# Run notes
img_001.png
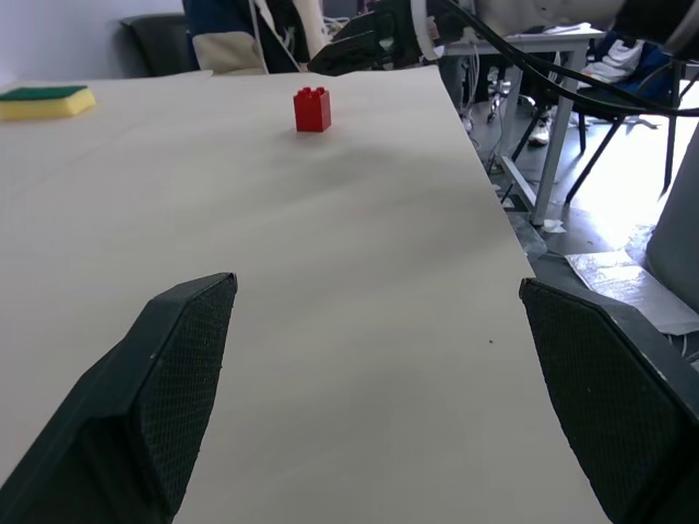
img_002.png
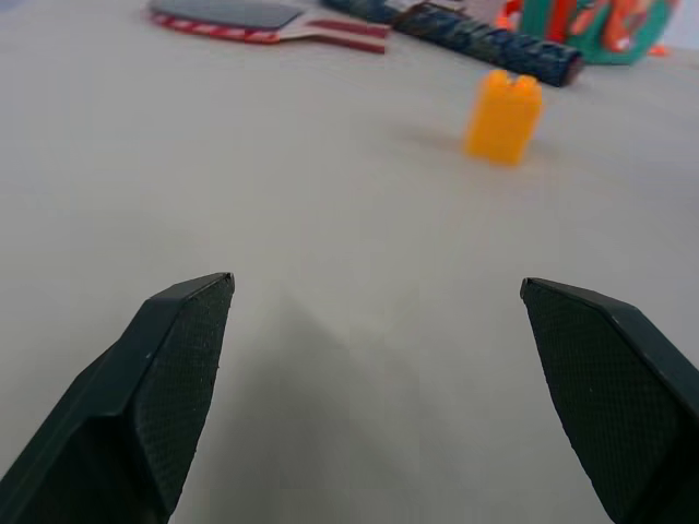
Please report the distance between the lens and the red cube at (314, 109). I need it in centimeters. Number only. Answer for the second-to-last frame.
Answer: 46.1
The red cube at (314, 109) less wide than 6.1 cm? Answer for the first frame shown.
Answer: yes
